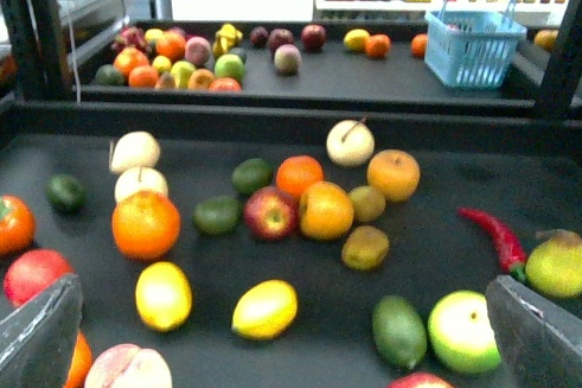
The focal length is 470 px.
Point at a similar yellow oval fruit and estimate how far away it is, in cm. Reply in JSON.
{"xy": [164, 294], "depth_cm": 57.4}
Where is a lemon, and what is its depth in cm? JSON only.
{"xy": [266, 307], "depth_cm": 56.1}
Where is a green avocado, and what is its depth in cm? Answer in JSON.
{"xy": [400, 330], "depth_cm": 52.8}
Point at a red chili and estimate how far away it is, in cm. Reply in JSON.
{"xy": [498, 236], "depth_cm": 71.0}
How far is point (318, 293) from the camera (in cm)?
63.4
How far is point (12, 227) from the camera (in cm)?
67.9
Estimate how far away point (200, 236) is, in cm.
73.9
